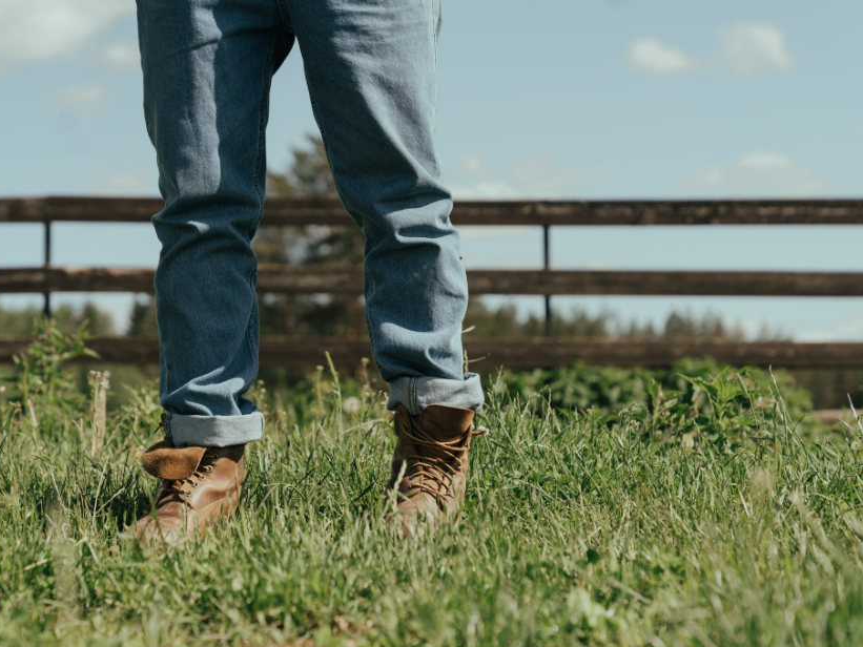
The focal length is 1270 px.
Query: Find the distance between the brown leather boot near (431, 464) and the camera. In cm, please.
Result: I'd say 220.8cm.
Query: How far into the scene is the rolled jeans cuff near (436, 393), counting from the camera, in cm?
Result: It's about 219.6cm away.
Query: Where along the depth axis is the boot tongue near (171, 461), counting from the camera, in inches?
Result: The camera is 86.8in from the boot tongue near (171, 461).
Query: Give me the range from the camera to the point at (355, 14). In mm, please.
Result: Close to 2164mm.
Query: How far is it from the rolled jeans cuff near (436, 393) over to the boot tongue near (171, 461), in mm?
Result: Straight line: 474mm.
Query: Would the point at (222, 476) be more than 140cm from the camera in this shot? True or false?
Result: true
